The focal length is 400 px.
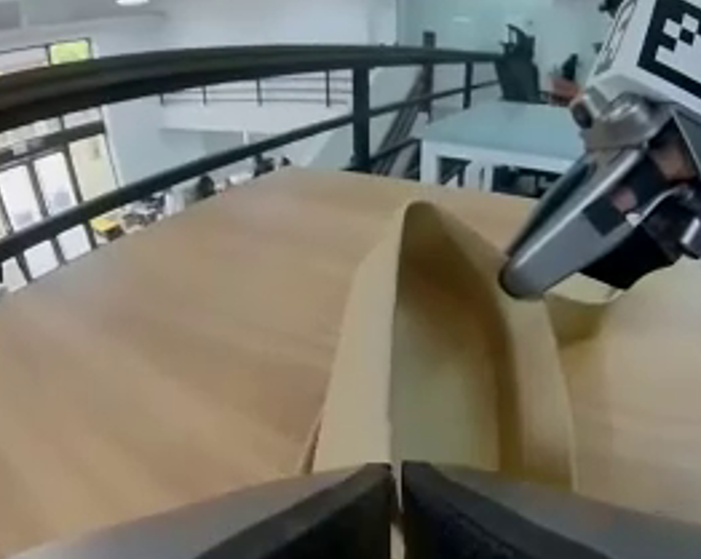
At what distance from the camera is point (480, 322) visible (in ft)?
0.71

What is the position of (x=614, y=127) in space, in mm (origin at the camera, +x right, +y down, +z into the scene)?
(149, -86, 192)

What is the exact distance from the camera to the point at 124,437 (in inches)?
11.24

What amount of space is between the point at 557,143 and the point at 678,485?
1.21 metres

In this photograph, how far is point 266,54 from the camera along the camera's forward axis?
2.697ft

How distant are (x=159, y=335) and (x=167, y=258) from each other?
170 mm

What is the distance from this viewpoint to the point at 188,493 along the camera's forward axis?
0.25 meters

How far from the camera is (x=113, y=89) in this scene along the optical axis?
1.841 feet

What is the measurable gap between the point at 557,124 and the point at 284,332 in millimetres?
1534

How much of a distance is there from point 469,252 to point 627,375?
0.22m

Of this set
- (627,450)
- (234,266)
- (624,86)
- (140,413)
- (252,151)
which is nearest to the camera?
(624,86)

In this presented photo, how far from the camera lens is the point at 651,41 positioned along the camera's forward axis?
151 millimetres

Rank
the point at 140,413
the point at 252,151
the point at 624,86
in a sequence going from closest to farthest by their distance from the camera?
the point at 624,86 → the point at 140,413 → the point at 252,151

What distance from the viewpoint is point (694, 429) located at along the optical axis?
0.25 meters

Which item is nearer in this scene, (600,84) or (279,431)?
(600,84)

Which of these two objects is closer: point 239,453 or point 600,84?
point 600,84

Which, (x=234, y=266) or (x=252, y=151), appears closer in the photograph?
(x=234, y=266)

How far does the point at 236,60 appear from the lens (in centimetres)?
75.5

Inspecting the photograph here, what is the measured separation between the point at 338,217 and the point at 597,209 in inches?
18.69

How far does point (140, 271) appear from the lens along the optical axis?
1.626 ft

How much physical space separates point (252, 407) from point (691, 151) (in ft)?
1.10

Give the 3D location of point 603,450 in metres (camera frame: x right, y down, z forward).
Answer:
(0.180, 0.128, 0.251)

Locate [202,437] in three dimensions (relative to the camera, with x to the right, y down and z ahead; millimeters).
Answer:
(-111, 118, 289)
